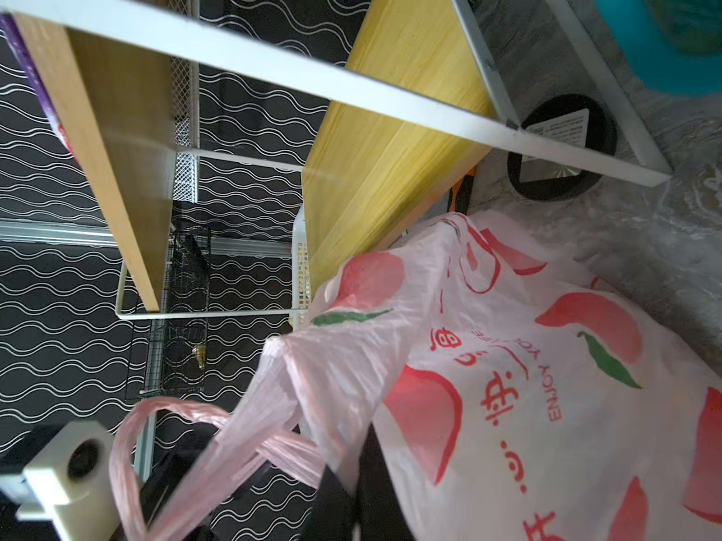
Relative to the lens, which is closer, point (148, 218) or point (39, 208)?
point (148, 218)

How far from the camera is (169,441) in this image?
0.68 metres

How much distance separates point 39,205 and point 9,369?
323 millimetres

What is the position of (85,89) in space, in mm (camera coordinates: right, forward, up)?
(-94, 100, 58)

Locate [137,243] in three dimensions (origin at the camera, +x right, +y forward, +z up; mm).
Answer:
(-144, 191, 17)

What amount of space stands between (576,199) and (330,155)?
0.24 m

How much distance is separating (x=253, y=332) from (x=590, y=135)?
32.29 inches

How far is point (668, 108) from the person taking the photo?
209 mm

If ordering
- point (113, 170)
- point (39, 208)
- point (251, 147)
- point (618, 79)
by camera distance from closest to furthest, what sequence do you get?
point (113, 170) → point (618, 79) → point (251, 147) → point (39, 208)

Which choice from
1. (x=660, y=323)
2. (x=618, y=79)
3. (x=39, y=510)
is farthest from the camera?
(x=618, y=79)

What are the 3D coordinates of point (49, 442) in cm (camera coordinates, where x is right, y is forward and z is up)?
(-18.5, 17.7, -9.5)

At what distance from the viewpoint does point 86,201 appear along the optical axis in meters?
0.65

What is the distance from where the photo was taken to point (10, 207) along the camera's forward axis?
0.62 metres

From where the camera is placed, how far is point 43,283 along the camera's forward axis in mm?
669

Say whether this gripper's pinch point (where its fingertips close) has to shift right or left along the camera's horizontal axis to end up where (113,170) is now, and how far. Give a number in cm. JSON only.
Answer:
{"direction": "left", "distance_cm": 10.9}

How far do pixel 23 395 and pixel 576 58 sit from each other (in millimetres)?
1010

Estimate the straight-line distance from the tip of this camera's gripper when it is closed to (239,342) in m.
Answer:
0.81

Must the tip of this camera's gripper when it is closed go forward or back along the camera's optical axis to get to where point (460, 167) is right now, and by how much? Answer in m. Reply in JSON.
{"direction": "forward", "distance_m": 0.069}

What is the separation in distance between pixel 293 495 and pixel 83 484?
0.69m

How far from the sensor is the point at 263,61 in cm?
9.6

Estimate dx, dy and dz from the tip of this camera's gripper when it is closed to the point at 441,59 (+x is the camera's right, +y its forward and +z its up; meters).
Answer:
(0.050, 0.079, 0.164)

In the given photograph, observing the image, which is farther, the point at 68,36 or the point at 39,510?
the point at 39,510

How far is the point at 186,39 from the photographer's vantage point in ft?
0.28

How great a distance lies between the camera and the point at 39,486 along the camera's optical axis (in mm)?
167

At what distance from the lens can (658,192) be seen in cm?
21.4

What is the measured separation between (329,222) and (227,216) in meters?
0.56

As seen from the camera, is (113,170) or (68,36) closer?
(68,36)
